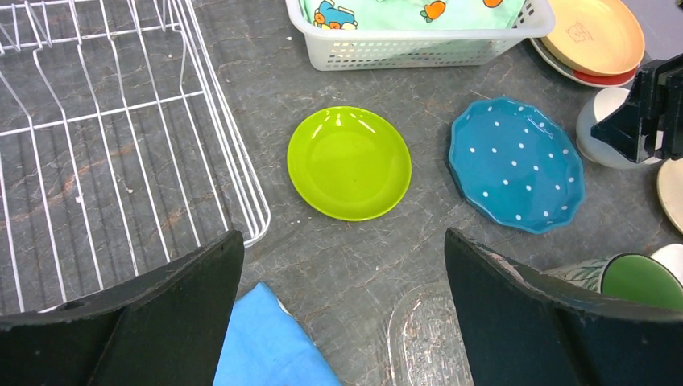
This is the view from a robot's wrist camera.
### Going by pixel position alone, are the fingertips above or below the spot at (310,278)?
above

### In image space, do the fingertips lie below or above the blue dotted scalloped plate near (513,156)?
below

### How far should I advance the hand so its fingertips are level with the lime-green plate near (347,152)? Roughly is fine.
about 23 cm

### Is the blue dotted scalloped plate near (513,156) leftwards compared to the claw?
no

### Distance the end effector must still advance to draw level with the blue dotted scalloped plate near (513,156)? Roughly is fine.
about 26 cm

